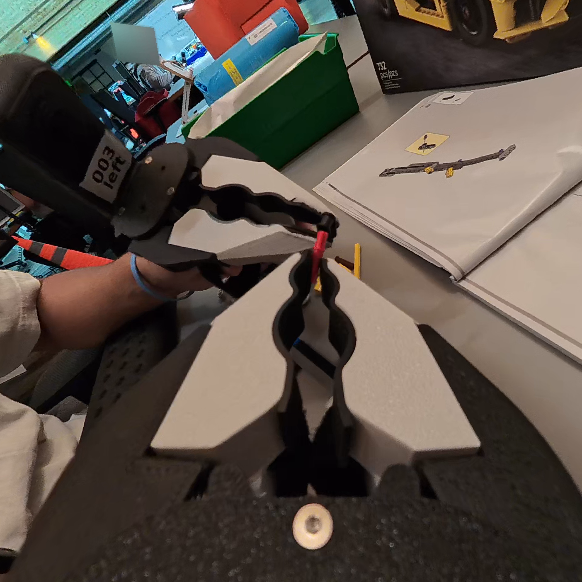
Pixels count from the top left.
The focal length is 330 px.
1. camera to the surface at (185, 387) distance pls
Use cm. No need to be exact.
Looks like 8 centimeters.
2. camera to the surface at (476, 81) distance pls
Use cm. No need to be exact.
Looks like 36 centimeters.
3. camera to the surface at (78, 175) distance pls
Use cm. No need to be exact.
Looks like 21 centimeters.
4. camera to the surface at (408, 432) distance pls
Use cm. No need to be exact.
Looks like 6 centimeters.
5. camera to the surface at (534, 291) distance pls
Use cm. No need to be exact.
Looks like 18 centimeters.
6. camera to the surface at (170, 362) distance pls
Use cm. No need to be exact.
Looks like 9 centimeters.
